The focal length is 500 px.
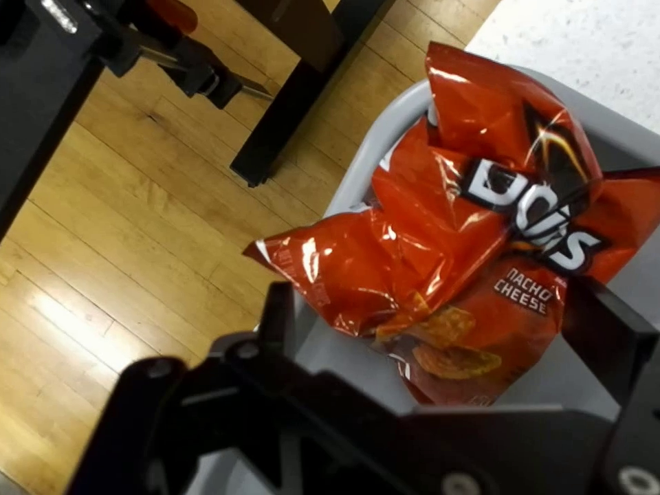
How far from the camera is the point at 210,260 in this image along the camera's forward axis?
1193mm

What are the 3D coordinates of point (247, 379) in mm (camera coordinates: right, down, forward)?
(-17, 27, 103)

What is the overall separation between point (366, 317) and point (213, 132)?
3.379 feet

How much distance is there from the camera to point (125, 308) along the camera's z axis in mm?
1251

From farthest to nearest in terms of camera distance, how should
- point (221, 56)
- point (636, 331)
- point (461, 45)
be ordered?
point (221, 56) > point (461, 45) > point (636, 331)

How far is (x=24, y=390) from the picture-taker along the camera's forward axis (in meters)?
1.339

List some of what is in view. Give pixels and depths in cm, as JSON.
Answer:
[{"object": "bag", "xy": [476, 227], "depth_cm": 16.9}]

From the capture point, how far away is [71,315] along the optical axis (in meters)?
1.277

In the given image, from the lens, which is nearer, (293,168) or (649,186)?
(649,186)

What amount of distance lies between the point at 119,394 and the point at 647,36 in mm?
239

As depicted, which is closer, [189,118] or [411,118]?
[411,118]

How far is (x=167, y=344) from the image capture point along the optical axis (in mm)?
1250

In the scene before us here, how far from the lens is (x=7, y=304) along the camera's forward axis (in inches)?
51.09

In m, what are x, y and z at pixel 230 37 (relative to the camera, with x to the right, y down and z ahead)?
(-0.217, -0.459, 1.093)

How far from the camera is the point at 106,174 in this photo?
46.91 inches

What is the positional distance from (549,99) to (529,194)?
3.6 cm

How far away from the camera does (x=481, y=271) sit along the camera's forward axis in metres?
0.183

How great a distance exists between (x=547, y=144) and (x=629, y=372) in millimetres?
74
